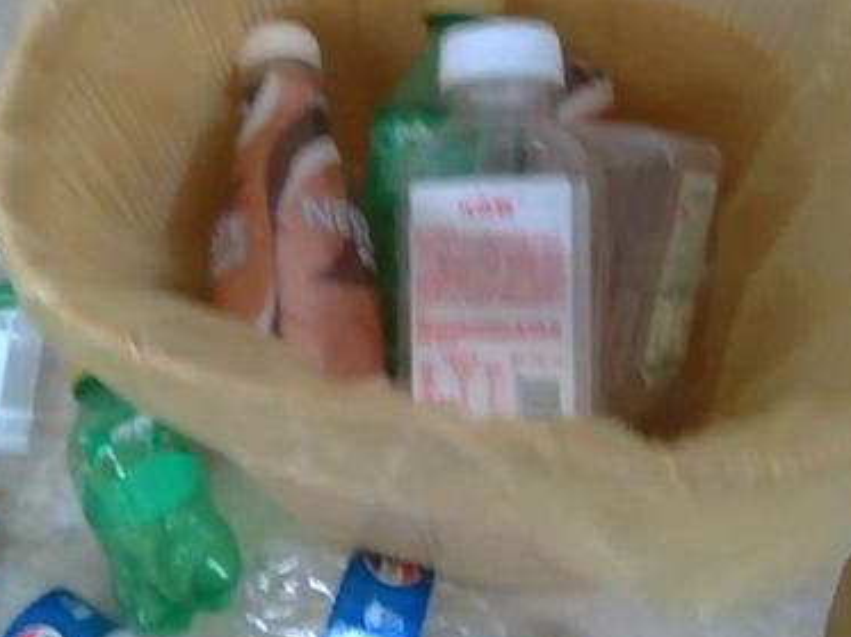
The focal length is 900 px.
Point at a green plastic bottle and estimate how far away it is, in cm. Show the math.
Position in the image: (158, 526)
Endpoints: (87, 519), (207, 475)
Size in pixels = sqrt((207 - 87)^2 + (519 - 475)^2) = 128 px
Physical size: about 6.1 cm
Distance = focal length * physical size / size in pixels = 900 * 6.1 / 128 = 42.9 cm
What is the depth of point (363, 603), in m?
0.405
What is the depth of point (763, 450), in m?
0.173
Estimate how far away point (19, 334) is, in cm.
50.2
